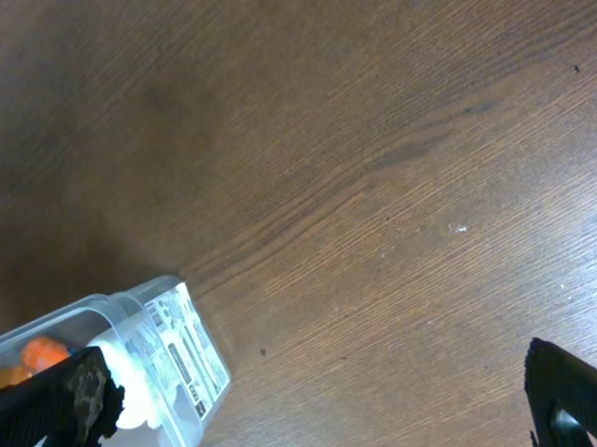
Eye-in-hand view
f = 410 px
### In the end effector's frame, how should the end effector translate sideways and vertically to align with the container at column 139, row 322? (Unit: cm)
left: 10.7 centimetres, down: 9.9 centimetres

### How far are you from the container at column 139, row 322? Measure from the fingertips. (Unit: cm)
20.2 centimetres

